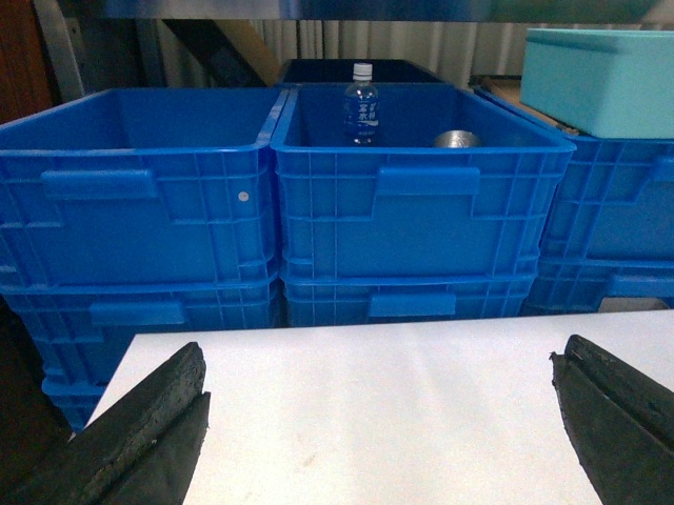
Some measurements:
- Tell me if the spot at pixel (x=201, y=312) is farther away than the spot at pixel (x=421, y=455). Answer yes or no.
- Yes
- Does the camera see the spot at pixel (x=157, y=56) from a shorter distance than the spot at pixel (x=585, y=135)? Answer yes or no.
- No
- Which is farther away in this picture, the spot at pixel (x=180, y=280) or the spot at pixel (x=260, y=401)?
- The spot at pixel (x=180, y=280)
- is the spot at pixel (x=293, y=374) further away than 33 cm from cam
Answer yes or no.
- Yes
